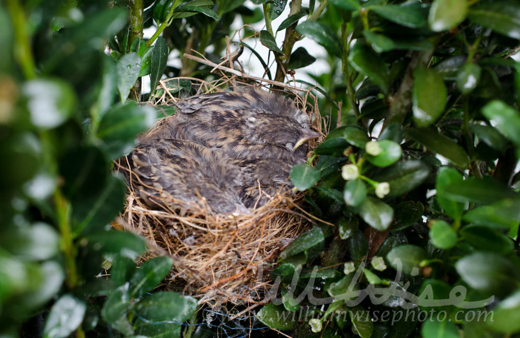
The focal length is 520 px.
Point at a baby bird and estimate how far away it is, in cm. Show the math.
Position in the image: (244, 124)
Edge pixels: (172, 117), (317, 134)
Size in pixels = sqrt((317 - 172)**2 + (134 - 117)**2) = 146 px
Physical size ~ 6.6 cm
Distance from the camera = focal length * physical size / size in pixels = 520 * 6.6 / 146 = 23.5 cm
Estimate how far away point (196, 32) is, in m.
0.236
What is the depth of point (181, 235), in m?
0.181
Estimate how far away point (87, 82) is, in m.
0.105
